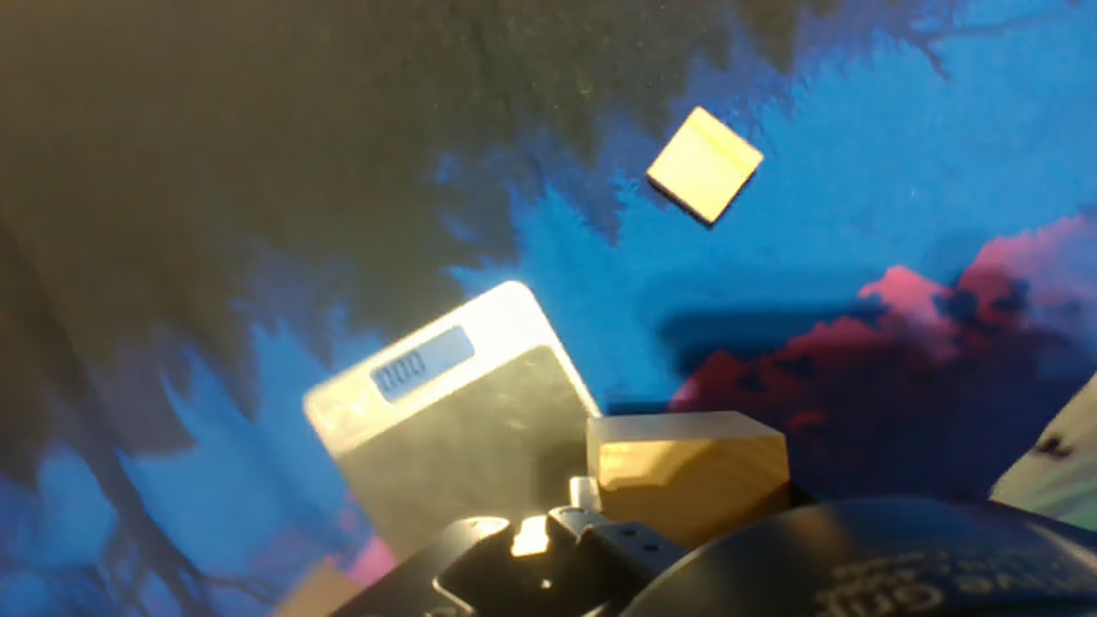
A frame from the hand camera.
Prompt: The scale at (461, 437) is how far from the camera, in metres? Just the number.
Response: 0.311

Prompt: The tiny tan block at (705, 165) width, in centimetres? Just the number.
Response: 3.1

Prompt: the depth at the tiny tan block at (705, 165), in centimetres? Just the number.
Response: 27.7

